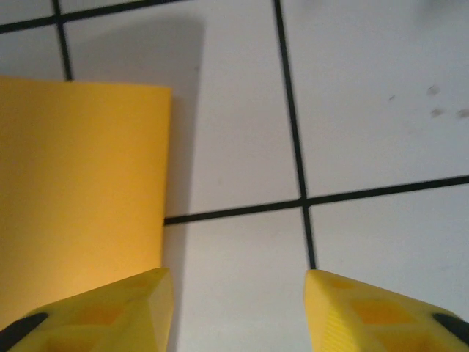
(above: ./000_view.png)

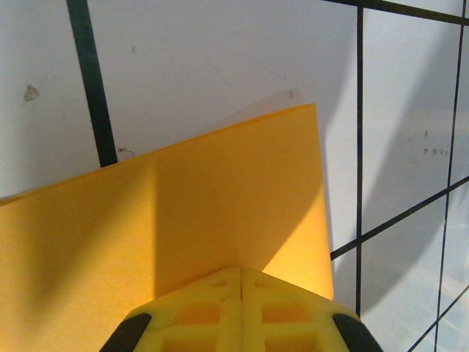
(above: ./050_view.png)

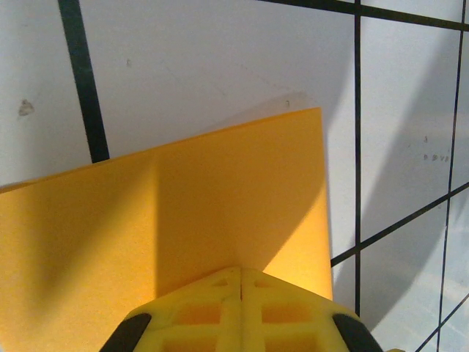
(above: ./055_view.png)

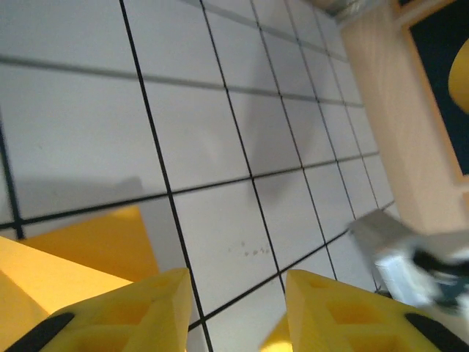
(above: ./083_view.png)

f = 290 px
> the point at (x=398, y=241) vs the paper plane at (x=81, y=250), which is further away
paper plane at (x=81, y=250)
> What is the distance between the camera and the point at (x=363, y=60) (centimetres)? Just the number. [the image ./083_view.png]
62.4
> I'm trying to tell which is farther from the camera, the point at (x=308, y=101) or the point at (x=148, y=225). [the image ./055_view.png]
point at (x=308, y=101)
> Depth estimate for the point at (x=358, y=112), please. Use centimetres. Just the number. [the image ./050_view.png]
11.9
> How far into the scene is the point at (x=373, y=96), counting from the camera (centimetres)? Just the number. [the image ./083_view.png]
61.1
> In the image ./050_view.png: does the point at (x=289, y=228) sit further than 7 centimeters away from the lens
yes
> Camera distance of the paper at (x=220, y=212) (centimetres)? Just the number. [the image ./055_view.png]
8.6
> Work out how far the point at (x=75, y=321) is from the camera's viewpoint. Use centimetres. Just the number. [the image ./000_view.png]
6.3
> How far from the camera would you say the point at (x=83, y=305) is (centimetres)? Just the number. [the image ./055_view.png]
6.8
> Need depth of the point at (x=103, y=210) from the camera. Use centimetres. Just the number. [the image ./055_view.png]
6.7
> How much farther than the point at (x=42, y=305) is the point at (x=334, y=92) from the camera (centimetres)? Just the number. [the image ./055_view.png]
4.5
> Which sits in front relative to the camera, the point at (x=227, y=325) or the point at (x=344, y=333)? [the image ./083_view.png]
point at (x=344, y=333)
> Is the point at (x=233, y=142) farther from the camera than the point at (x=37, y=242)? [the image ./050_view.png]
yes
